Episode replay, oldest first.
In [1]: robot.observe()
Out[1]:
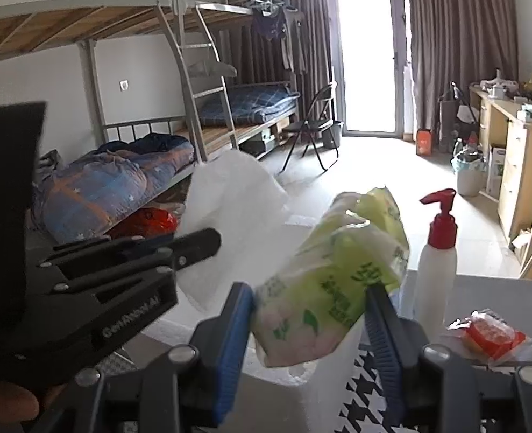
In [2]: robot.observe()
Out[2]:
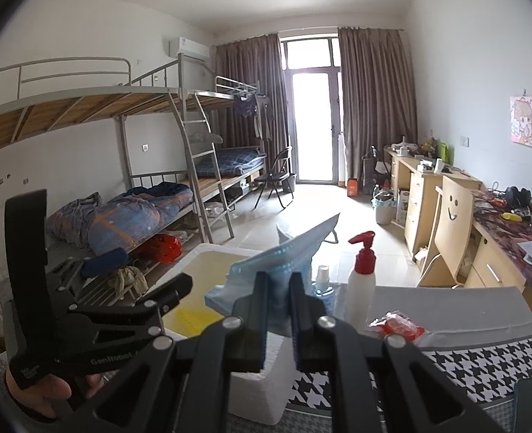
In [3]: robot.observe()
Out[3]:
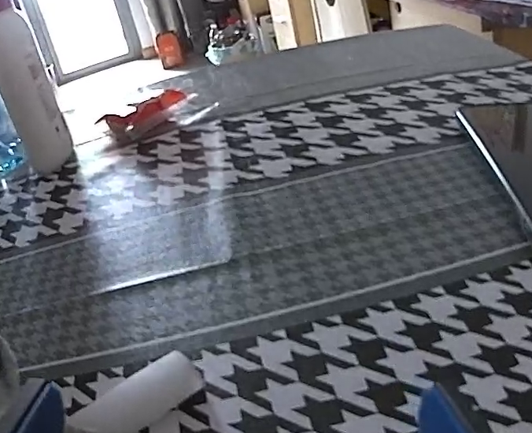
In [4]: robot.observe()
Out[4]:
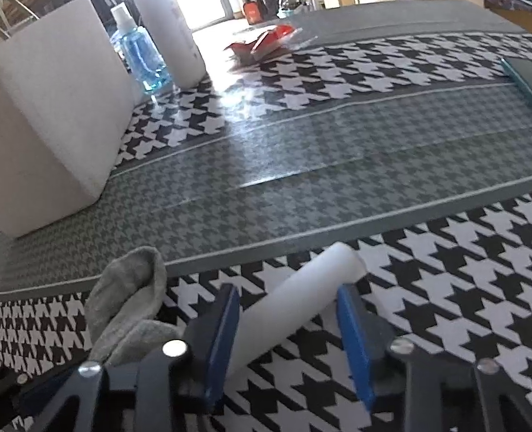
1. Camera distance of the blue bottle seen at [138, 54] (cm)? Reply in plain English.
30 cm, roughly.
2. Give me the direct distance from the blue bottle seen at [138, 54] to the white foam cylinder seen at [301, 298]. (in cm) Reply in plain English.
roughly 34 cm
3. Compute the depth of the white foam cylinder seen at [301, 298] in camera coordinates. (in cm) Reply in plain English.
The camera is 12 cm from the white foam cylinder seen at [301, 298].
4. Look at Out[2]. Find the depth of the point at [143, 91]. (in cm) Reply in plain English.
It's 132 cm away.
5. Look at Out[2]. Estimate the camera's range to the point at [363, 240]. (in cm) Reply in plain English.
Its depth is about 25 cm.
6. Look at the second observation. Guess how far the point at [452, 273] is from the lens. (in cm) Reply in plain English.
Looks like 81 cm.
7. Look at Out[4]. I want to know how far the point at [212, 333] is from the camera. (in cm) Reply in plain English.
It's about 9 cm away.
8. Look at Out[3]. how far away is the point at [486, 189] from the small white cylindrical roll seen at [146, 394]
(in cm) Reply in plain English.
Best guess: 21 cm.
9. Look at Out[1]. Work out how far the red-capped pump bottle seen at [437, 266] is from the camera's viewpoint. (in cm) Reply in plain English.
The camera is 27 cm from the red-capped pump bottle seen at [437, 266].
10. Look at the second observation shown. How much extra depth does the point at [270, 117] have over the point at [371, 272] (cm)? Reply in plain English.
Just about 327 cm.
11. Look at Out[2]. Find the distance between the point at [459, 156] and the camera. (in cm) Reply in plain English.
The depth is 152 cm.
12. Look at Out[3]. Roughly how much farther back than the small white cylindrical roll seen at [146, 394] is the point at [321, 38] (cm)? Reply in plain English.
Just about 124 cm.
